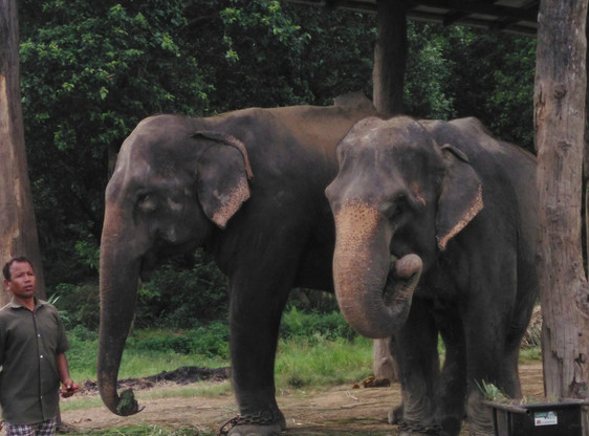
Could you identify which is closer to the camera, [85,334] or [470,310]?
[470,310]

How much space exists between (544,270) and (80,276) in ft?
55.6

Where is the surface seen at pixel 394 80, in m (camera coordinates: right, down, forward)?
(1.01, -1.40, 11.27)

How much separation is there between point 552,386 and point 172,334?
12304 millimetres

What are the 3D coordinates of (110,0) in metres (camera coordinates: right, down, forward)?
(-2.59, -3.06, 15.71)

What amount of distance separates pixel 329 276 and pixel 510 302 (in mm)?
2010

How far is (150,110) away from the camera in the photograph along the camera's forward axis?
16.2m

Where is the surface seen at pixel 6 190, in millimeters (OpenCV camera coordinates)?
(-2066, -199, 8010)

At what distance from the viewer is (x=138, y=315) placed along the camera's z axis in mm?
19547

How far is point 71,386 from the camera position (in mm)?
5514

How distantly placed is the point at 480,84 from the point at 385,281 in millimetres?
18463

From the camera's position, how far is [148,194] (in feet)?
26.5

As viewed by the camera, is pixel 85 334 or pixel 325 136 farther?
pixel 85 334

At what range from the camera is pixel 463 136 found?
295 inches

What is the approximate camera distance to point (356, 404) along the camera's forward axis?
33.4 ft

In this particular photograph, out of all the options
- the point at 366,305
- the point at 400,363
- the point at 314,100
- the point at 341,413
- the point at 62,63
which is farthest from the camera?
the point at 314,100

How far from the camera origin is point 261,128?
339 inches

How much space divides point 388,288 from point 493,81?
18017 millimetres

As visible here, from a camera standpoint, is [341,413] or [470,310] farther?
[341,413]

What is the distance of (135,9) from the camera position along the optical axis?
15.9 metres

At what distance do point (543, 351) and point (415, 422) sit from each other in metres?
1.23

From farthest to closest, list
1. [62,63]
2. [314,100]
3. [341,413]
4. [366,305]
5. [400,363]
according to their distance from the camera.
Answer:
[314,100], [62,63], [341,413], [400,363], [366,305]

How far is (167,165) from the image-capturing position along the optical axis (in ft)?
26.9
